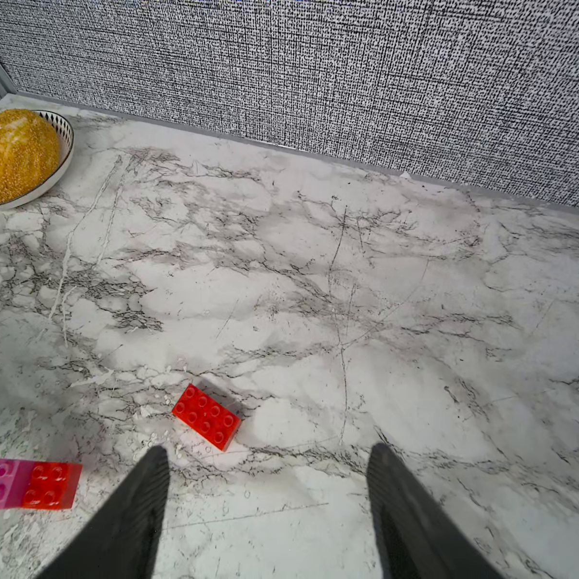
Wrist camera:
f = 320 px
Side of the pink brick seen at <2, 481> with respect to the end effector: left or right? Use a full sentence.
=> The side of the gripper that the pink brick seen at <2, 481> is on is the left.
